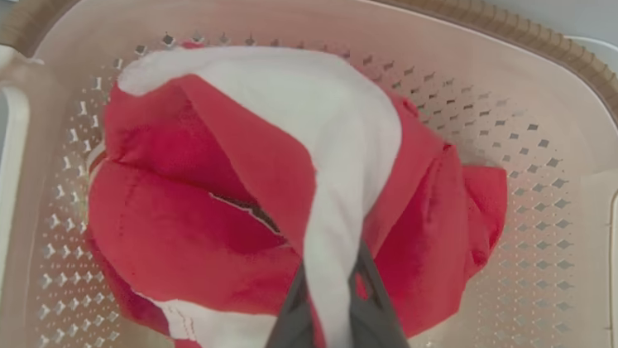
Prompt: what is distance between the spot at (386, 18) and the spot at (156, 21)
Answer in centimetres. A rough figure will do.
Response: They're about 12 centimetres apart.

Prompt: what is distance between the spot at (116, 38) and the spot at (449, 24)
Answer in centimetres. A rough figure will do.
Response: They're about 16 centimetres apart.

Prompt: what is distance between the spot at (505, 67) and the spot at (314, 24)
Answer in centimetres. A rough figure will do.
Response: They're about 11 centimetres apart.

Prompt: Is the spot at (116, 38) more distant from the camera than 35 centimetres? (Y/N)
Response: N.

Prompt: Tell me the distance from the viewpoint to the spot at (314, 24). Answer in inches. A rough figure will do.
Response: Its depth is about 9 inches.

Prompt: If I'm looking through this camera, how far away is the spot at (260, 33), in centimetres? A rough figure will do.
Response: I'd say 23 centimetres.

